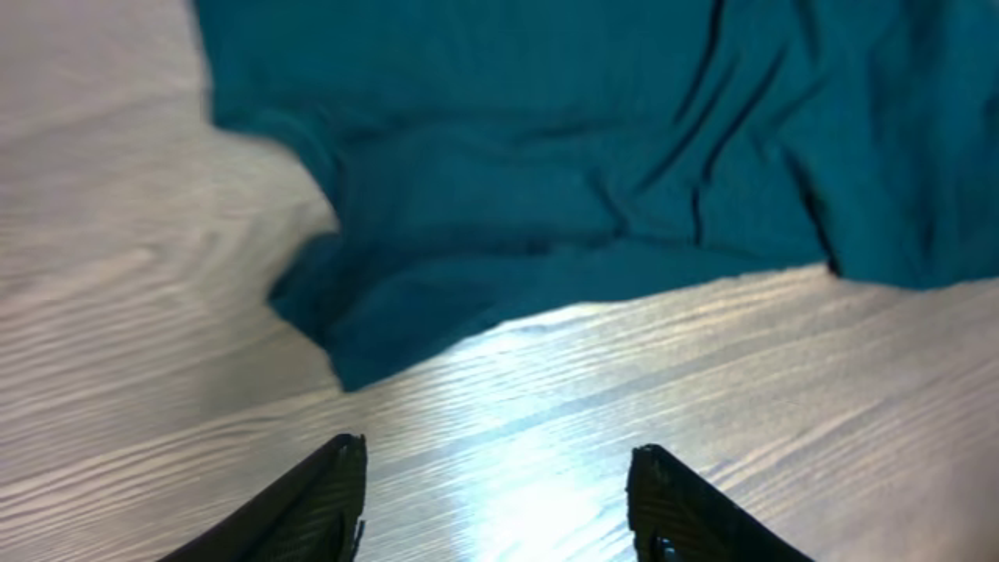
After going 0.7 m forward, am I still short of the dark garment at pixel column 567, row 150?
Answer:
No.
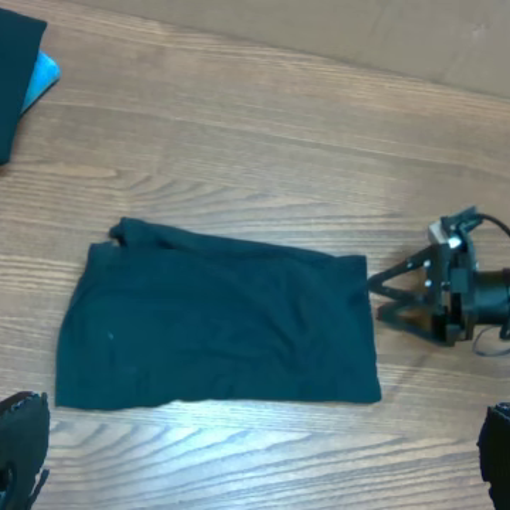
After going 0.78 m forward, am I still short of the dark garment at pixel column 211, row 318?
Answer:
No.
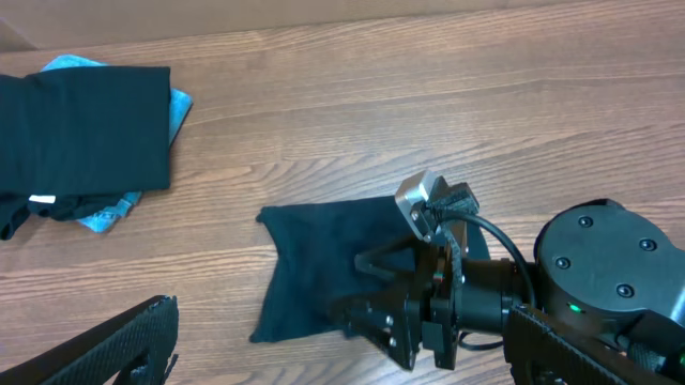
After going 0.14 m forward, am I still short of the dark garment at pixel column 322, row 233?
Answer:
Yes.
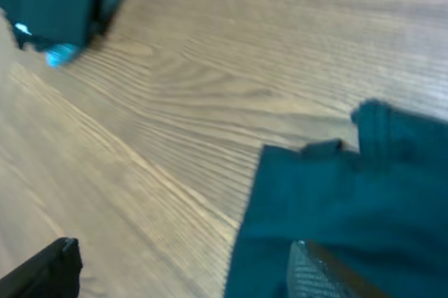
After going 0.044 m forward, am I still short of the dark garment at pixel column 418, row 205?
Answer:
Yes.
